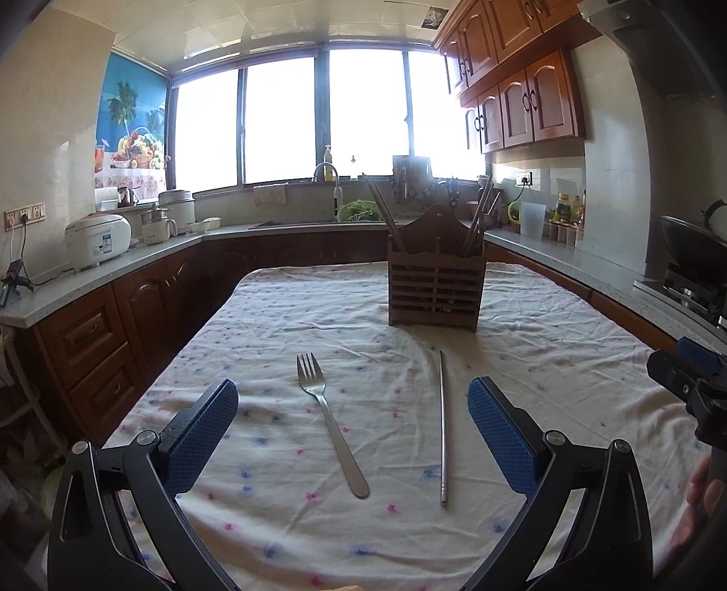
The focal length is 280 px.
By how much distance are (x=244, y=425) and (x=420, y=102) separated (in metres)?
2.351

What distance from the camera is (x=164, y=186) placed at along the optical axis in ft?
6.019

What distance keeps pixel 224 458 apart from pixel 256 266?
134.8 cm

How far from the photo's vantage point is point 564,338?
0.355 m

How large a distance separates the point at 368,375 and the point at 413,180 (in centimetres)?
161.0

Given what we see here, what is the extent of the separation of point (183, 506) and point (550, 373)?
1.355 ft

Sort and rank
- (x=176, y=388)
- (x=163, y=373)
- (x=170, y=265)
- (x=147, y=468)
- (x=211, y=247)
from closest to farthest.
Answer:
(x=147, y=468) < (x=176, y=388) < (x=163, y=373) < (x=170, y=265) < (x=211, y=247)

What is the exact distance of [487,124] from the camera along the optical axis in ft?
4.451

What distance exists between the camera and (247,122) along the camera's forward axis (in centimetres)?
182.5

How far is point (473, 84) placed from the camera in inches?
47.16

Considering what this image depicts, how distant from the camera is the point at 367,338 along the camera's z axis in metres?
0.398

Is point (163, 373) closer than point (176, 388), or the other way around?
point (176, 388)

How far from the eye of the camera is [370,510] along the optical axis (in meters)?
0.156

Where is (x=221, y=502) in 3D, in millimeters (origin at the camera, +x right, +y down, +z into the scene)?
(-96, 152, 152)

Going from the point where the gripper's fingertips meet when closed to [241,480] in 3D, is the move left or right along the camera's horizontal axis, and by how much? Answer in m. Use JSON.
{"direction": "left", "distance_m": 0.085}

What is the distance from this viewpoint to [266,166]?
1957 millimetres

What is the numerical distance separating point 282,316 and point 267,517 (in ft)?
1.167

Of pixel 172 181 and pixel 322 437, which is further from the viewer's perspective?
pixel 172 181

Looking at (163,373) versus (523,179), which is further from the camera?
(523,179)

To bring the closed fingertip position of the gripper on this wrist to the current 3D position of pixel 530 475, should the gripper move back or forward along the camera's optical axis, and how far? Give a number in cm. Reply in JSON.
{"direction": "back", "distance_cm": 7.7}

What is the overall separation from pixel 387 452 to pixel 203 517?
0.159 m

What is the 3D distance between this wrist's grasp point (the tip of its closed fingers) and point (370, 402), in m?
0.160

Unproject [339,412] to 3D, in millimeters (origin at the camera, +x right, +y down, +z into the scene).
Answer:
(-10, 111, 259)

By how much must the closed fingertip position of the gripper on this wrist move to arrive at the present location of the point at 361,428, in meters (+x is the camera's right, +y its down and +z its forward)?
(0.011, 0.084, 0.107)

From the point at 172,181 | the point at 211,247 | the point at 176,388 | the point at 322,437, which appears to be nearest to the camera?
the point at 322,437

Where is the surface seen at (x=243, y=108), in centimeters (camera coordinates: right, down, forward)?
(-85.2, -152.6, 176.6)

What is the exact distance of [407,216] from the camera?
168.3cm
